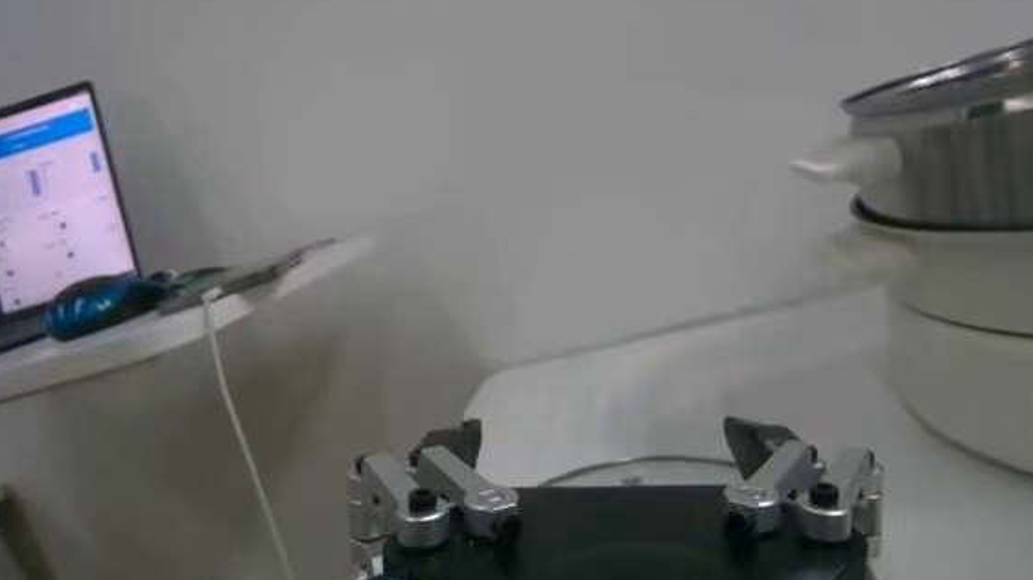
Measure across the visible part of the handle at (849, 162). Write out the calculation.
Actual span ≈ 6.3 cm
Edges: (794, 162), (901, 162)
Span in pixels = 901 - 794 = 107 px
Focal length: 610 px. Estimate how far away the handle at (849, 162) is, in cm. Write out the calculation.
Depth = focal length * actual span / span in pixels = 610 * 6.3 / 107 = 35.9 cm
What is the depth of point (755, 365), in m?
0.57
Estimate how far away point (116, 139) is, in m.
0.74
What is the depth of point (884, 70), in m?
0.62
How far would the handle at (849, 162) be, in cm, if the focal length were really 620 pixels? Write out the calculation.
Depth = focal length * actual span / span in pixels = 620 * 6.3 / 107 = 36.5 cm
